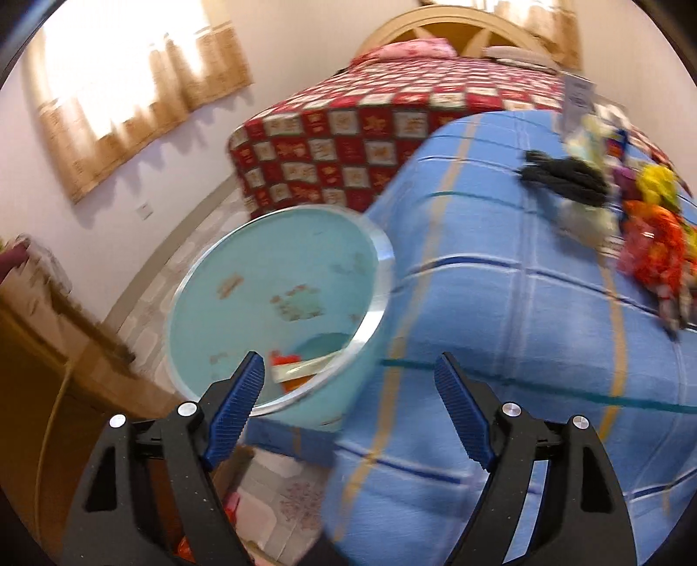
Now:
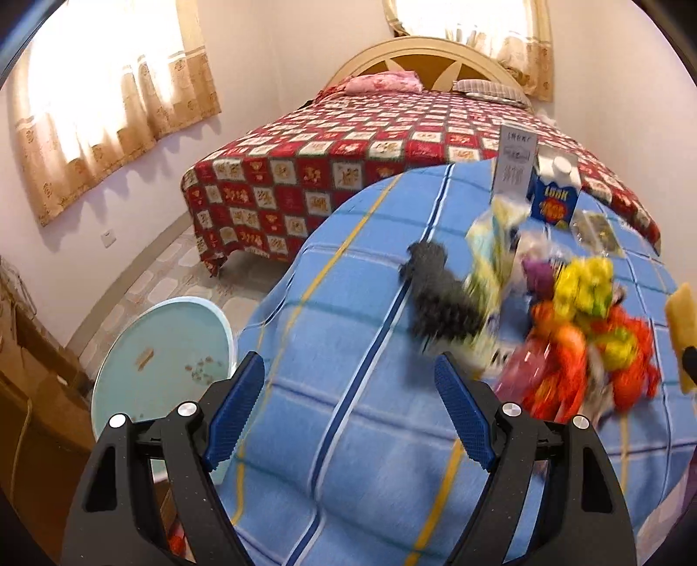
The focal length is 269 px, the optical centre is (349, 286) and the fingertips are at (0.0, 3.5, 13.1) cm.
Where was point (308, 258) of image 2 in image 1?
[429, 164]
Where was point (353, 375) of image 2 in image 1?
[517, 244]
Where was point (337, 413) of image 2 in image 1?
[517, 273]
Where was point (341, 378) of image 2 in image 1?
[508, 246]
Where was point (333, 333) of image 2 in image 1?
[486, 214]
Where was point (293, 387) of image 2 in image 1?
[468, 256]
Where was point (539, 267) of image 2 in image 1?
[624, 172]
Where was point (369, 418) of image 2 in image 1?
[544, 276]
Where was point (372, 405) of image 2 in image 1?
[542, 266]
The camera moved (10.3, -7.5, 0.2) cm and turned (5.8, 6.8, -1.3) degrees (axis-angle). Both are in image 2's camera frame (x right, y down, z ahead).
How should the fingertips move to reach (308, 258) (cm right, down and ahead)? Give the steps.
In image 1: (429, 164)
Lens distortion: too large to triangulate
Estimated depth ≈ 28.9 cm
Right of the camera = (x - centre x) * depth / focal length = (308 - 349) * 28.9 / 269 = -4.4 cm
Down from the camera = (y - centre y) * depth / focal length = (258 - 286) * 28.9 / 269 = -3.0 cm
Offset = (right, down, depth) - fingertips = (-4.4, -3.0, 28.9) - (0.0, 3.5, 13.1) = (-4.4, -6.5, 15.8) cm
Between the fingers? no
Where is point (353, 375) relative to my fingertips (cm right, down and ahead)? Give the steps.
In image 1: (517, 244)
Lens distortion: too large to triangulate
Estimated depth ≈ 18.5 cm
Right of the camera ≈ 0.3 cm
Down from the camera ≈ 6.4 cm
Offset = (right, down, depth) - fingertips = (0.3, 6.4, 18.5) - (0.0, 3.5, 13.1) = (0.3, 2.9, 5.4) cm
Between the fingers? no
